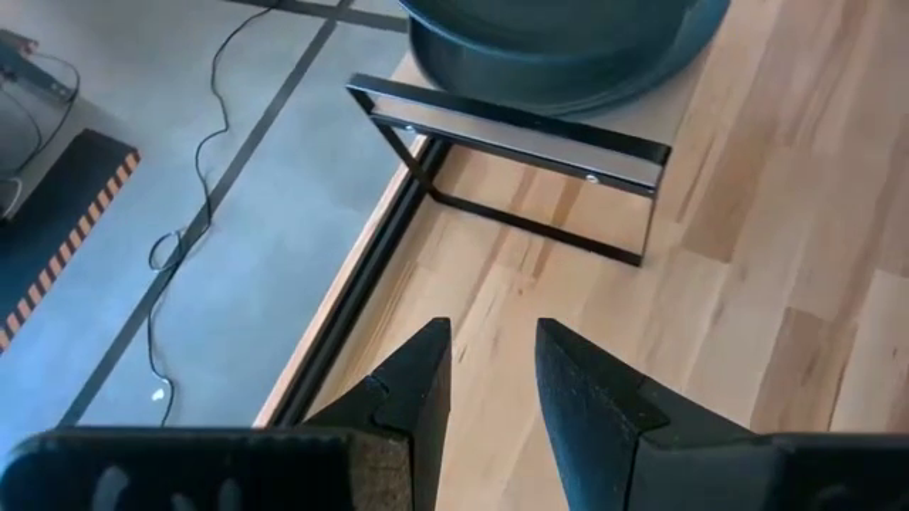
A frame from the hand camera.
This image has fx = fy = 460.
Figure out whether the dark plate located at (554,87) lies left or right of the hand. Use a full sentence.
The dark plate located at (554,87) is positioned to the gripper's right.
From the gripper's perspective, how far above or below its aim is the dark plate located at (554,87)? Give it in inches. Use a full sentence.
In the gripper frame, the vertical correction needed to align with the dark plate located at (554,87) is 2.3 inches up.
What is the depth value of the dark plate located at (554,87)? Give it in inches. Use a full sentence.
The dark plate located at (554,87) lies at roughly 10.2 inches from the camera.
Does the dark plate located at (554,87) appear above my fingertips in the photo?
Yes.
